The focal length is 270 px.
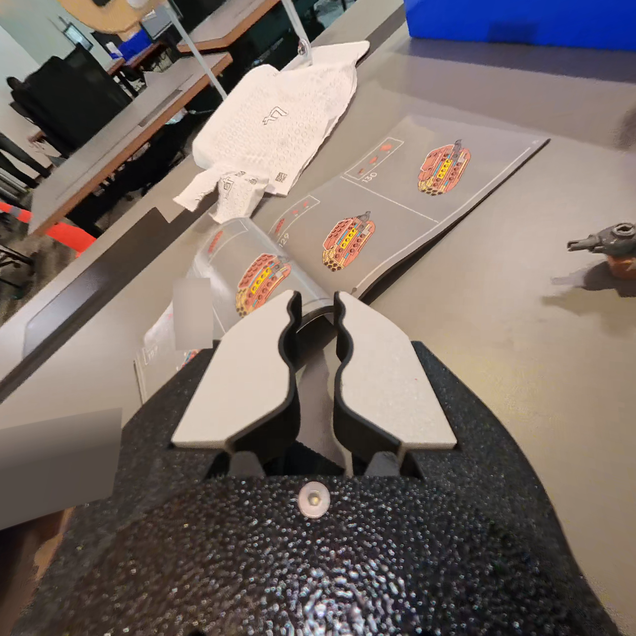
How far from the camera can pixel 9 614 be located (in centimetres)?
17.6

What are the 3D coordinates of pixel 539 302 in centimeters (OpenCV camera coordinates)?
(11.6, -0.8, 14.0)

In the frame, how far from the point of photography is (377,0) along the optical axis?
1.410 ft

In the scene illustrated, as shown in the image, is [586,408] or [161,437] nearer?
[161,437]

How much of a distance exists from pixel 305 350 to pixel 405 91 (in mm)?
293

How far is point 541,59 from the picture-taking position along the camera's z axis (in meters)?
0.22

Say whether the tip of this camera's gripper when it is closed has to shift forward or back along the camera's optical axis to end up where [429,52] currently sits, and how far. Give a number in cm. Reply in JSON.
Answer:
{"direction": "forward", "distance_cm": 15.2}

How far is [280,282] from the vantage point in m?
0.16

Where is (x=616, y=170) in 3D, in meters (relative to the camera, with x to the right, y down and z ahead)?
(0.173, -0.086, 0.155)

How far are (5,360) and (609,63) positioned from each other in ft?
2.29

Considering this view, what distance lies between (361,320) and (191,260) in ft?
0.83

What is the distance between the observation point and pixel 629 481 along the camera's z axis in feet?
0.33

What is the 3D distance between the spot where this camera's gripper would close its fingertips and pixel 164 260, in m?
0.26

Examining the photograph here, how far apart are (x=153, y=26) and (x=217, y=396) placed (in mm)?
2407

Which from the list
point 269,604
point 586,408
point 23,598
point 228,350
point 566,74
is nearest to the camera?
point 269,604

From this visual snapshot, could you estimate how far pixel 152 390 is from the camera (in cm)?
22.0

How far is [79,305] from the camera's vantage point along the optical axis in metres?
0.35

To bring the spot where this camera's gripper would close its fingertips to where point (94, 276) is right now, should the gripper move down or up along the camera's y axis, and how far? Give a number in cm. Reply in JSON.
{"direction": "up", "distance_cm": 4.7}

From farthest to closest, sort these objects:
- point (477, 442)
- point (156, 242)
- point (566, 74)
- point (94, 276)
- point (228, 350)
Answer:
point (94, 276) → point (156, 242) → point (566, 74) → point (228, 350) → point (477, 442)

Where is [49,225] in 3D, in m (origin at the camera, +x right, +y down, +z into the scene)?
(-1.178, -0.404, 1.170)

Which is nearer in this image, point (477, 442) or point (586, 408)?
point (477, 442)

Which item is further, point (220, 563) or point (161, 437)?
point (161, 437)

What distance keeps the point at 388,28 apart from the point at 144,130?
129.1 cm

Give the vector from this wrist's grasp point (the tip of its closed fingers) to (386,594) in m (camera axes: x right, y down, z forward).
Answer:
(0.011, 0.051, -0.104)

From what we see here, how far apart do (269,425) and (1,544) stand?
30.6cm

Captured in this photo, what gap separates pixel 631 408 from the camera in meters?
0.11

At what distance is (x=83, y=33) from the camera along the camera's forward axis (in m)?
4.10
